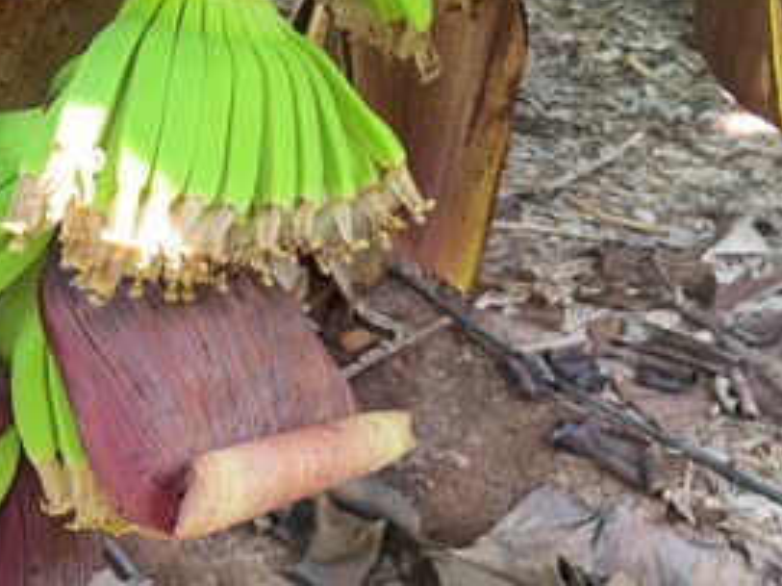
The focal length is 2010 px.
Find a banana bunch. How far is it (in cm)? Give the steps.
Location: (209, 145)
Opposite edges: (24, 163), (399, 142)
Apparent size = √((399 − 24)² + (163 − 142)²) = 376 px
True size ≈ 19.0 cm
Distance = focal length × true size ÷ apparent size = 2010 × 19.0 ÷ 376 = 101.6 cm
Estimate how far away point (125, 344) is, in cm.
98.5
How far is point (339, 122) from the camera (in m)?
1.058
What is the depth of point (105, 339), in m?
0.989
